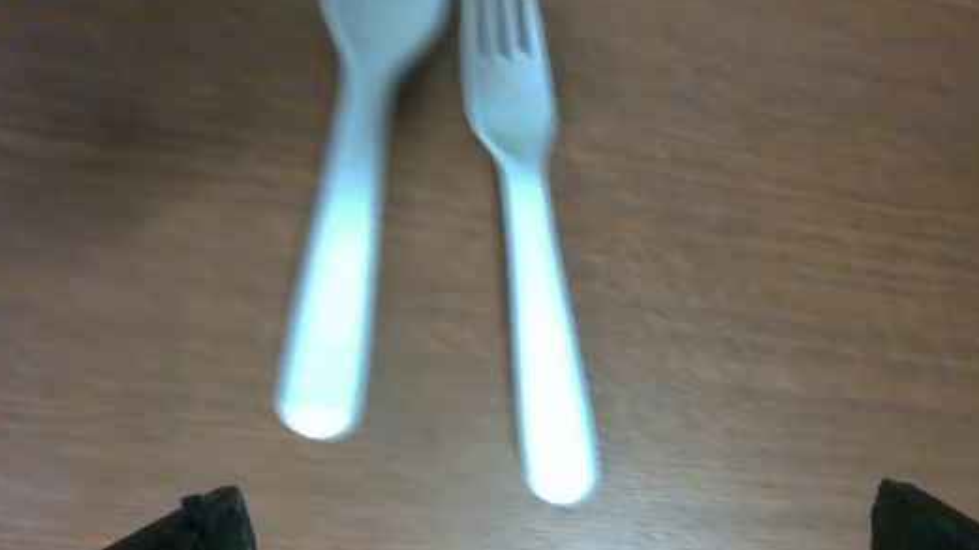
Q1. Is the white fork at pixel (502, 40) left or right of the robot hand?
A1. Easy: left.

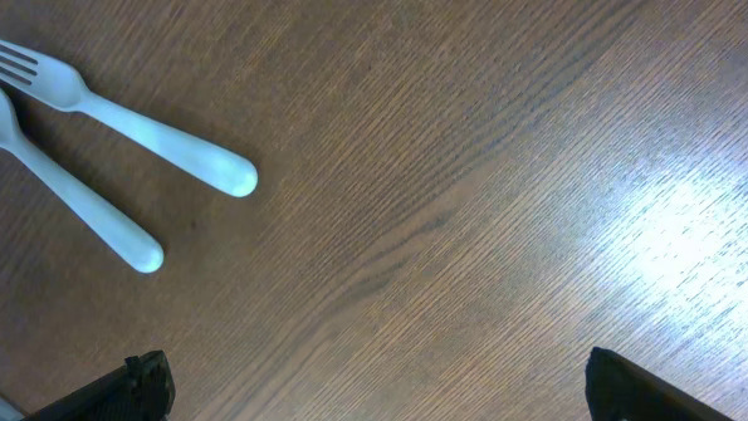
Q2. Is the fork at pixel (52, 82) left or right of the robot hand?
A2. Easy: left.

